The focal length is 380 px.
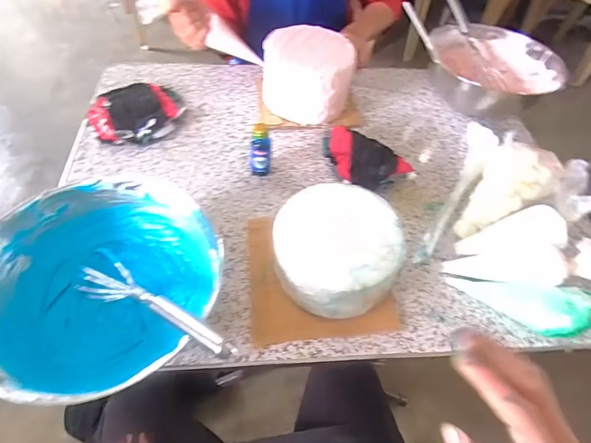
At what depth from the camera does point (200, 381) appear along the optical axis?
0.93 m

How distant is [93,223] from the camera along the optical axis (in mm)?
455

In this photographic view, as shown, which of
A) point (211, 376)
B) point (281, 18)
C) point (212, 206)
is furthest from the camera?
point (211, 376)

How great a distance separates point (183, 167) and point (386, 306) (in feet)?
1.19

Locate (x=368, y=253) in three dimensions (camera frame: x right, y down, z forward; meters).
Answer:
(0.080, 0.036, 0.415)

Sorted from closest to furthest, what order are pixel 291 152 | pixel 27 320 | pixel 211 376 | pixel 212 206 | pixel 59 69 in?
pixel 27 320 < pixel 212 206 < pixel 291 152 < pixel 211 376 < pixel 59 69

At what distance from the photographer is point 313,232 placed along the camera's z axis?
0.43 meters

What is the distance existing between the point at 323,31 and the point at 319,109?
135 mm

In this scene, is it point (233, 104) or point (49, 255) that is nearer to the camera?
point (49, 255)

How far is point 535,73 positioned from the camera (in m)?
0.72

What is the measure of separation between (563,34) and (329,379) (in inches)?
101.81

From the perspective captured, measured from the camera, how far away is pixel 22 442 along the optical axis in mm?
869

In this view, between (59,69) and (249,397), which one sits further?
(59,69)

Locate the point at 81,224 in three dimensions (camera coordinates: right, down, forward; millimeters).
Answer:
(-258, 4, 447)

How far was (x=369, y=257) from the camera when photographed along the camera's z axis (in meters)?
0.41

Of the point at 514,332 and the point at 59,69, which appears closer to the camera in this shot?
the point at 514,332

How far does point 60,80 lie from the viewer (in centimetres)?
192.2

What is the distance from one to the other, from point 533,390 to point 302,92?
51.7 cm

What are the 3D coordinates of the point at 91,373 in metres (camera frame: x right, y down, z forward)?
(-0.205, 0.153, 0.373)

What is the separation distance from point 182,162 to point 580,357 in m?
1.40

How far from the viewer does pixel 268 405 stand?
101.6 cm

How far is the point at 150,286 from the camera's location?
419 mm

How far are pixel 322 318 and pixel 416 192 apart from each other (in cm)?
26.2
